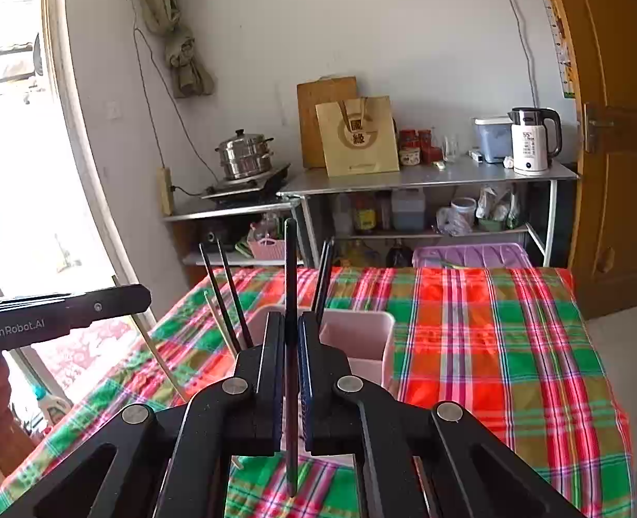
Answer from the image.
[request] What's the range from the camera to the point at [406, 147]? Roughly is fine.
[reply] 1.3 m
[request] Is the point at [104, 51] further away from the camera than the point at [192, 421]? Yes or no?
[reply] Yes
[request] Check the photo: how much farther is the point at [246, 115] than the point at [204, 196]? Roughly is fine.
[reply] 0.2 m
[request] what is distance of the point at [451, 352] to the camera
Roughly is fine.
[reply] 0.4 m
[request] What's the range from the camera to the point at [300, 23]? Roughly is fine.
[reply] 1.3 m
